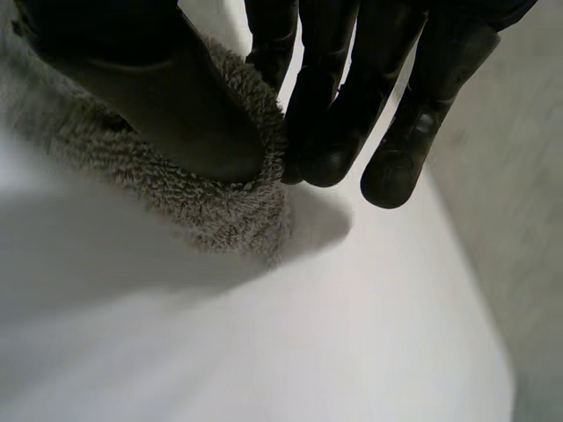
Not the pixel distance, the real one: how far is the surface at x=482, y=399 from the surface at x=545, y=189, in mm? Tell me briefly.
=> The distance separating the surface at x=482, y=399 and the surface at x=545, y=189 is roughly 337 mm.
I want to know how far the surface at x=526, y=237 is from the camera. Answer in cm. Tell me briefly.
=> The surface at x=526, y=237 lies at roughly 57.6 cm from the camera.
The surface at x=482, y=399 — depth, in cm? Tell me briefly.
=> The distance between the lens and the surface at x=482, y=399 is 47.3 cm.
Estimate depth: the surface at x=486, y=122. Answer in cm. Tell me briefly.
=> The surface at x=486, y=122 has a depth from the camera of 58.4 cm.
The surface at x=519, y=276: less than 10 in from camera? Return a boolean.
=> False
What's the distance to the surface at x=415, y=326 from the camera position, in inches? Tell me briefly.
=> Along the camera's viewing axis, the surface at x=415, y=326 is 15.8 in out.
